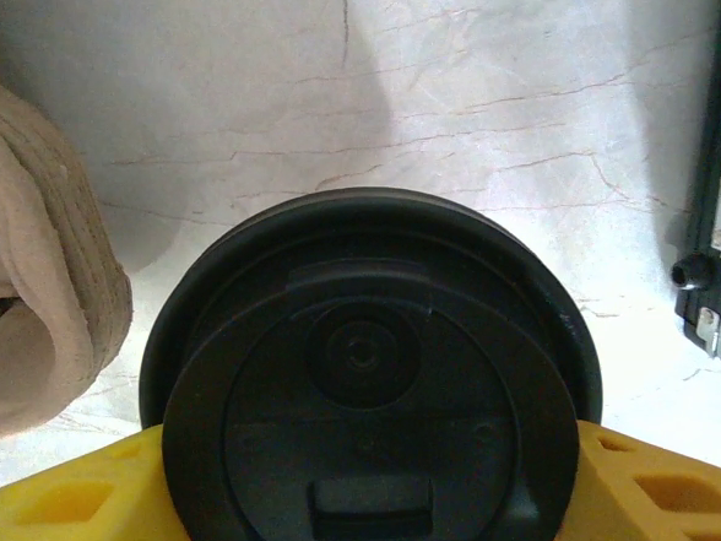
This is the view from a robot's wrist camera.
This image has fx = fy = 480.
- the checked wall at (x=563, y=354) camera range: not in this picture
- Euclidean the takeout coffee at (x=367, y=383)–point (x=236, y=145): 13.7 centimeters
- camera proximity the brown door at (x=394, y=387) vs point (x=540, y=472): not in view
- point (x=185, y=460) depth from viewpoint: 7.8 centimeters
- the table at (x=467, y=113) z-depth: 18.6 centimeters
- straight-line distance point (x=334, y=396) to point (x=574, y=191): 16.3 centimeters
